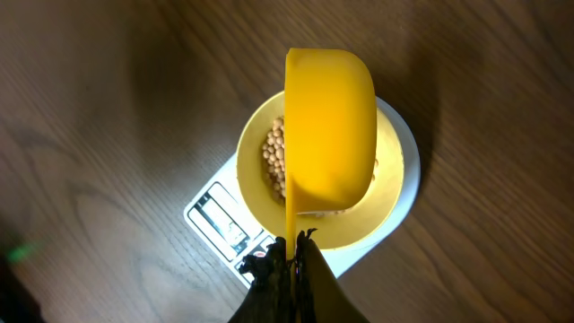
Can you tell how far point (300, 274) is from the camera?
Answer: Approx. 7.4 centimeters
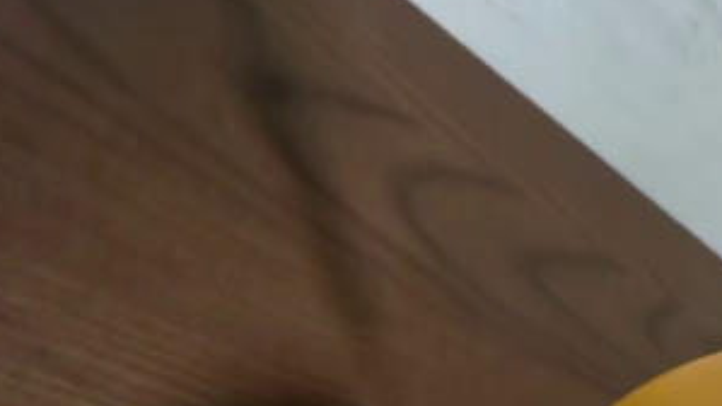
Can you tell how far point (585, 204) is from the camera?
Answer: Approx. 51.8 centimeters
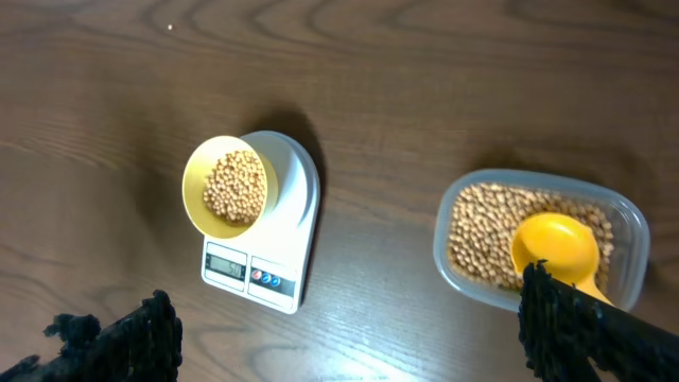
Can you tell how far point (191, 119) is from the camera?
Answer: Approx. 50.7 centimeters
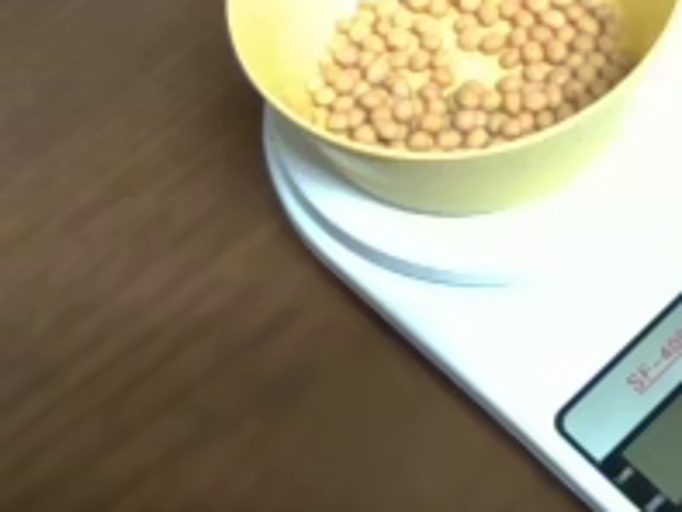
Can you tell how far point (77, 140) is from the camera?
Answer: Approx. 40.0 centimeters
